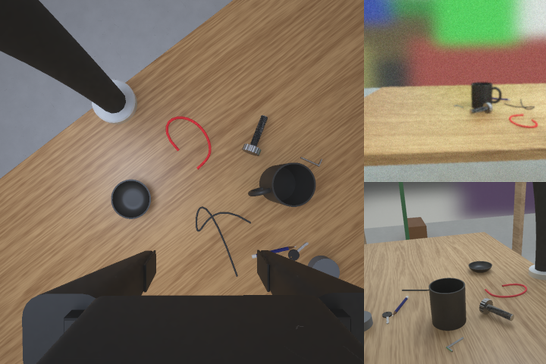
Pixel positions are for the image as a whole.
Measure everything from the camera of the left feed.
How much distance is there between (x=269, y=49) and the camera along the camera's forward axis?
536 millimetres

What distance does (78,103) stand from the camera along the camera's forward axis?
1220mm

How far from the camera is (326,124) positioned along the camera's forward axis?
53.0cm

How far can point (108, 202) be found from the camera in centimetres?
56.2

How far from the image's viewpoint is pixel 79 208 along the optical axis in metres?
0.565

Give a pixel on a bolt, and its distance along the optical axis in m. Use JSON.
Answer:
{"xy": [255, 139], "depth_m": 0.515}

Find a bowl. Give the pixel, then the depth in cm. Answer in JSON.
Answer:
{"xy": [130, 198], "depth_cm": 55.4}

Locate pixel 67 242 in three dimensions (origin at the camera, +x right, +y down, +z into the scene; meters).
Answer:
(-0.244, 0.130, 0.568)

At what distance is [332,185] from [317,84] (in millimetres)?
226

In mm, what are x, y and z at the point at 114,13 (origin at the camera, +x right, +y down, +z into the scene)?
(-309, -780, 1205)

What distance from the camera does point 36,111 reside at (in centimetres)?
123.2

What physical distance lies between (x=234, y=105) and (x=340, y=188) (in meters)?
0.298

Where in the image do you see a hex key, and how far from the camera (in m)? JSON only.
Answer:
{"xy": [312, 161], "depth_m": 0.529}

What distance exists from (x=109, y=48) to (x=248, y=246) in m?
1.115

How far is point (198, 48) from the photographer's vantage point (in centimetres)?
54.5

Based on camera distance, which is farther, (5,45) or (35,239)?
(35,239)

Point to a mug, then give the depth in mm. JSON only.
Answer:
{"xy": [286, 184], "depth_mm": 533}

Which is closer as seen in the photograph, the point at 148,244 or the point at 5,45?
the point at 5,45

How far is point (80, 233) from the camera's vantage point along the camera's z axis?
0.566 m

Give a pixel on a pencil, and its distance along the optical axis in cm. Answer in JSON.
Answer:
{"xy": [276, 250], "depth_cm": 53.3}

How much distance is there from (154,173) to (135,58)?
86.4 centimetres
